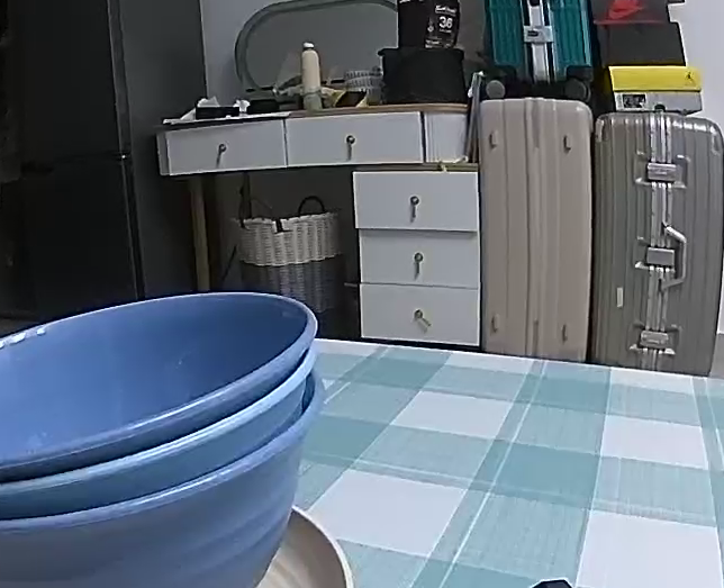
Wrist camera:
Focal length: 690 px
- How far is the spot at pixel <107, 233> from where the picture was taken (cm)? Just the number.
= 249.5
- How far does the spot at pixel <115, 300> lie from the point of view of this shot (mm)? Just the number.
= 2537
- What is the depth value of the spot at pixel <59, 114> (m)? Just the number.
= 2.469
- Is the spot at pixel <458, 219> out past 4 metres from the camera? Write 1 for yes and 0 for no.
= 0
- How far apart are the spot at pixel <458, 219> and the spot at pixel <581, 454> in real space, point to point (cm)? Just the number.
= 164.6
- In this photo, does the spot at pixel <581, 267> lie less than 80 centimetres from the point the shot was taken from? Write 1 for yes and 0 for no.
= 0
